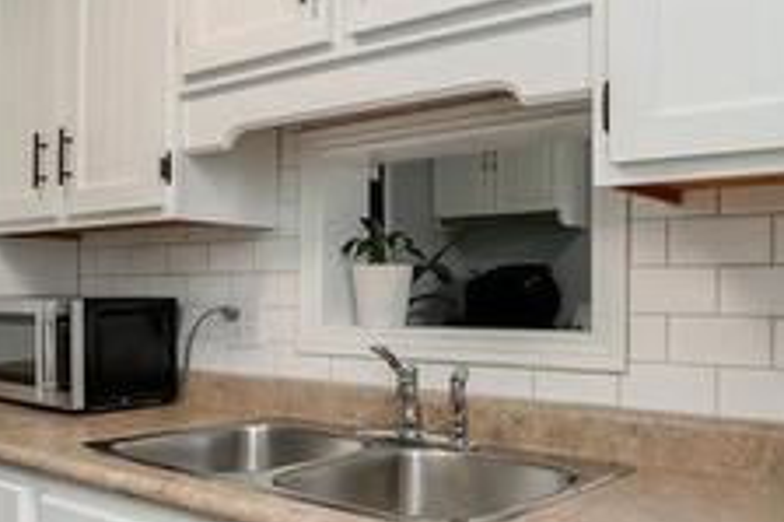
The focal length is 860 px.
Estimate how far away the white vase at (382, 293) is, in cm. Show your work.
Edge pixels: (382, 263), (382, 332)
Actual span: about 15.2 cm
Apparent span = 332 - 263 = 69 px
Distance from the camera = focal length * actual span / apparent span = 860 * 15.2 / 69 = 189.4 cm
